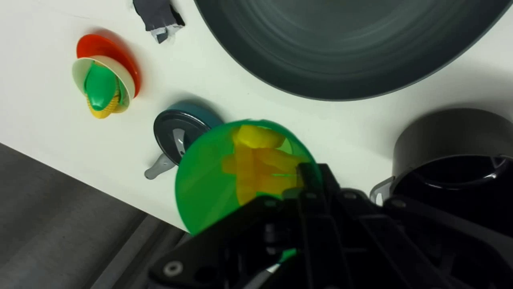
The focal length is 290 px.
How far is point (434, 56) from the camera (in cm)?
23.2
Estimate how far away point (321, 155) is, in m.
0.366
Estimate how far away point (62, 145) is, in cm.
56.0
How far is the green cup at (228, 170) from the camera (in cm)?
16.5
